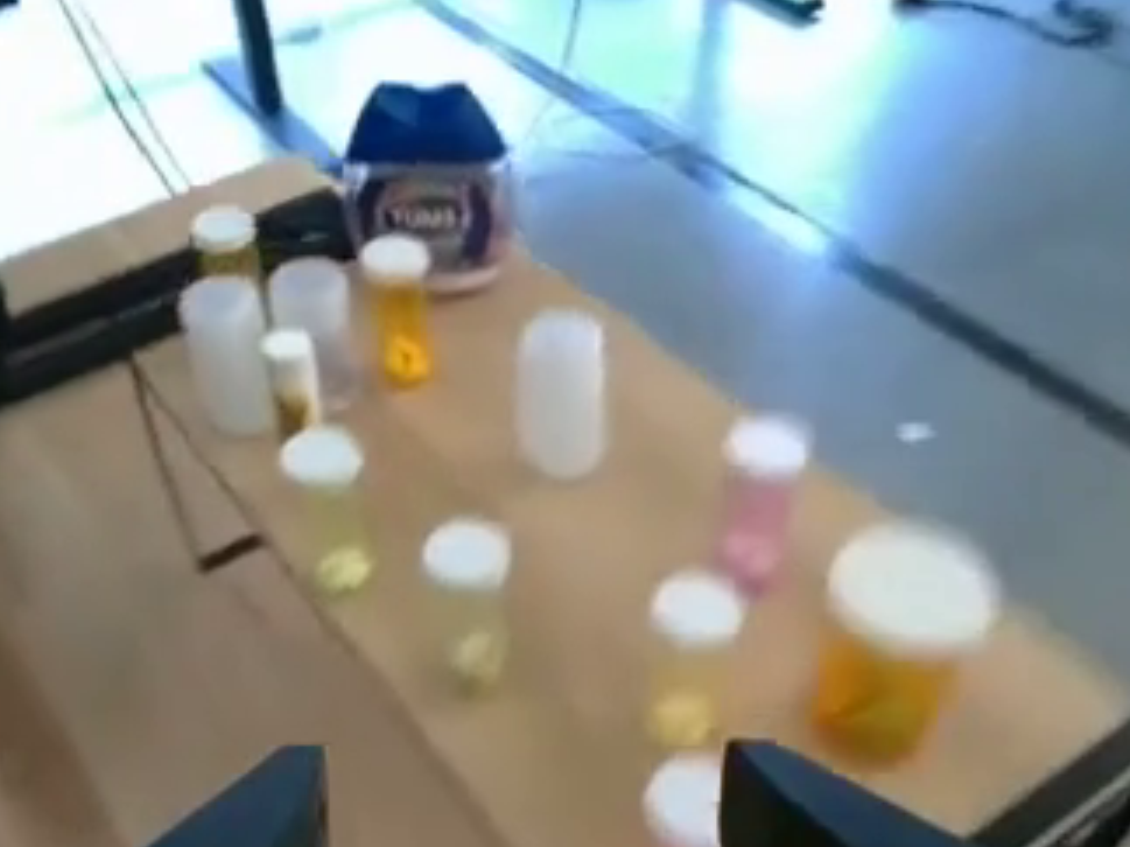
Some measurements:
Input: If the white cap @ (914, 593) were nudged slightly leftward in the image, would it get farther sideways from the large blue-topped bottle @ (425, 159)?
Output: no
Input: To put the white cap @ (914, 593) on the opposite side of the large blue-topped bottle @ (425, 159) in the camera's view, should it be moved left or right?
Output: left
